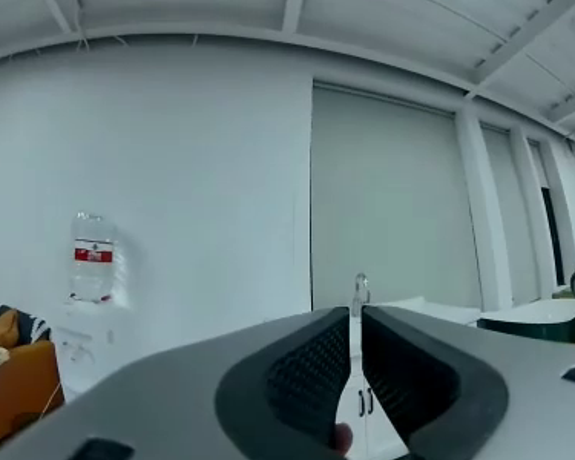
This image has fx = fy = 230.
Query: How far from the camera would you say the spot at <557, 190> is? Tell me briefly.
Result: The spot at <557, 190> sits about 174 centimeters away.
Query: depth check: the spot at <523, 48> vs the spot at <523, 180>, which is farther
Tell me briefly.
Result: The spot at <523, 180> is further.
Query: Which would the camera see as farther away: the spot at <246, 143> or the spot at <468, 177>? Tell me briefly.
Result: The spot at <468, 177>.
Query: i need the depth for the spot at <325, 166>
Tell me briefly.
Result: Roughly 157 centimeters.
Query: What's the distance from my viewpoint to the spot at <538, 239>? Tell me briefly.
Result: 164 centimeters.
